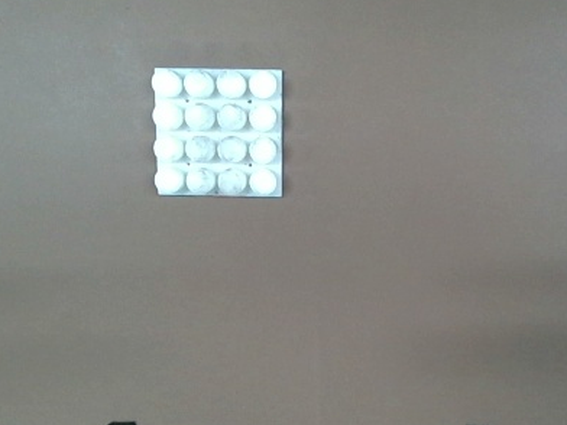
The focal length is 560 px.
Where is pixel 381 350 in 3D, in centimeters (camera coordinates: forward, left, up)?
(59.2, -10.5, -14.9)

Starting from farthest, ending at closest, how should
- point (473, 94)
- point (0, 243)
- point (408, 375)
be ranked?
point (0, 243)
point (408, 375)
point (473, 94)

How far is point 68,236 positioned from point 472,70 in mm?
454

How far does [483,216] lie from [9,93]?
0.51 meters

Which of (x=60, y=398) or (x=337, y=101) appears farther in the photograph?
(x=60, y=398)

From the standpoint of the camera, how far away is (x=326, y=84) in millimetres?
568

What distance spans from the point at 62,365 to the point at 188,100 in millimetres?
324

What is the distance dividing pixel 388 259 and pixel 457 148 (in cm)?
13.5

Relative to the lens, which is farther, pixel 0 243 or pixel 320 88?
pixel 0 243

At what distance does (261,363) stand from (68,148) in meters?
0.30

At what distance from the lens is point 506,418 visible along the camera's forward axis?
0.58m

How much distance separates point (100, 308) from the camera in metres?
0.63

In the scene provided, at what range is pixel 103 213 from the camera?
613mm

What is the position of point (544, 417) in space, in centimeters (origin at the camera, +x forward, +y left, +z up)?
(57.7, -28.6, -22.5)

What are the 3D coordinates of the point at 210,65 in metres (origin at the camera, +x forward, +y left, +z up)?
(0.581, 0.072, 0.148)

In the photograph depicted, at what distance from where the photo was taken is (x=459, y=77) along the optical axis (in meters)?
0.55

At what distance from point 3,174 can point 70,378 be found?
23.2cm

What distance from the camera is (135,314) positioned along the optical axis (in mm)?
622

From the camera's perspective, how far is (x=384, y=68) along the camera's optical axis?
0.56 meters

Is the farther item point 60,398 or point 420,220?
point 60,398

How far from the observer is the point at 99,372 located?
635 mm

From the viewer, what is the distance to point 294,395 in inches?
24.01

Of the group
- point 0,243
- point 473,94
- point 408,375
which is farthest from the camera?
point 0,243
